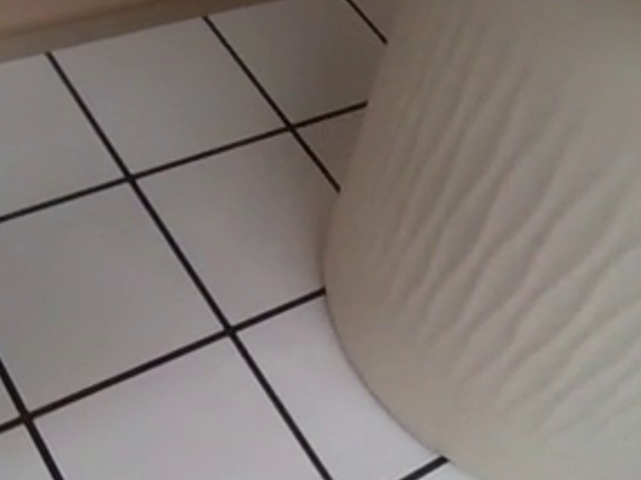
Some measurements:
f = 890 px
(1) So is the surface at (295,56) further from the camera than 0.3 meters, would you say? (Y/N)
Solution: Y
